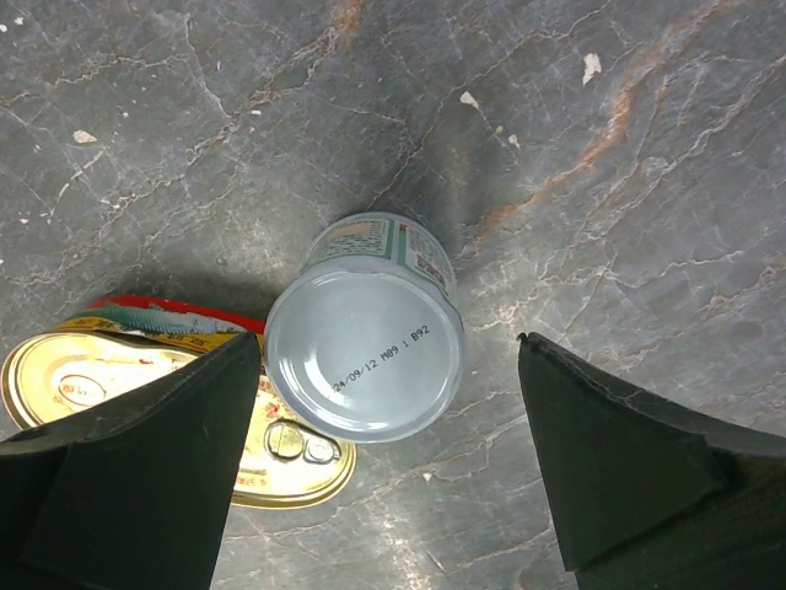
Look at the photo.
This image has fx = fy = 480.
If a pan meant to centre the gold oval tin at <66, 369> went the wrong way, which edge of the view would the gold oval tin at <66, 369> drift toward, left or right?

left

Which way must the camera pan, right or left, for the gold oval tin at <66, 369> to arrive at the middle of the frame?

left

